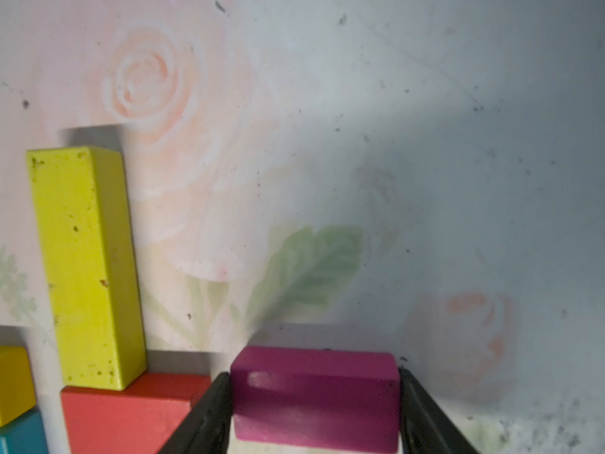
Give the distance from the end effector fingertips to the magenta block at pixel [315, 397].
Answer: 9 mm
